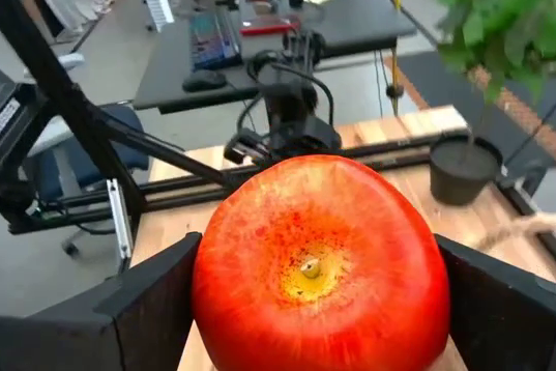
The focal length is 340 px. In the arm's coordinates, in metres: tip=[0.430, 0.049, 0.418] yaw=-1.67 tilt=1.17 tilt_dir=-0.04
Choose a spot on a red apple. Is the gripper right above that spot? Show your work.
Red apple: pixel (318, 264)
Where the gripper would land: (318, 245)
Offset right in the picture ≈ 0.000 m
Offset up in the picture ≈ -0.019 m
Picture right, in the arm's axes = (cos(yaw), sin(yaw)) = (cos(-1.67), sin(-1.67)) = (-0.099, -0.995)
Picture up, in the arm's axes = (-sin(yaw), cos(yaw)) = (0.995, -0.099)
Move = offset right * picture right + offset up * picture up = 0.000 * (-0.099, -0.995) + (-0.019) * (0.995, -0.099) = (-0.019, 0.002) m
Target = tip + move = (0.430, 0.049) + (-0.019, 0.002) = (0.411, 0.051) m
Length of the move = sqrt((-0.019)^2 + 0.002^2) = 0.019 m
Lined up (within 0.02 m)? 0.019 < 0.02, so yes
